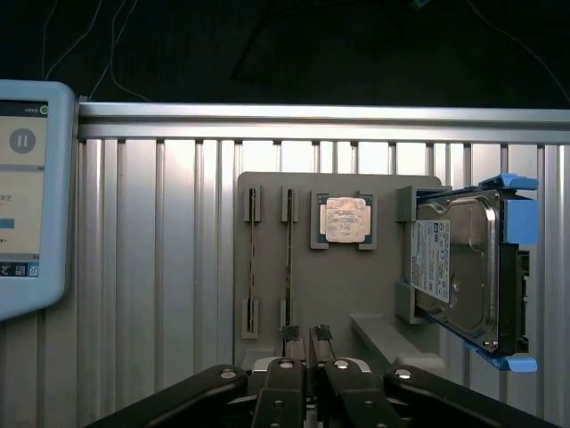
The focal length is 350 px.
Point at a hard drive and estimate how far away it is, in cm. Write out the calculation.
Location: (466, 274)
Opposite edges: (467, 192), (467, 339)
Size in the image = 339 - 192 = 147 px
True size ≈ 10.1 cm
Distance from the camera = focal length * true size / size in the image = 350 * 10.1 / 147 = 24.0 cm
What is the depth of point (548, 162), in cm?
36.7
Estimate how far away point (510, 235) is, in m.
0.203
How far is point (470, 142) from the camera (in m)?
0.366
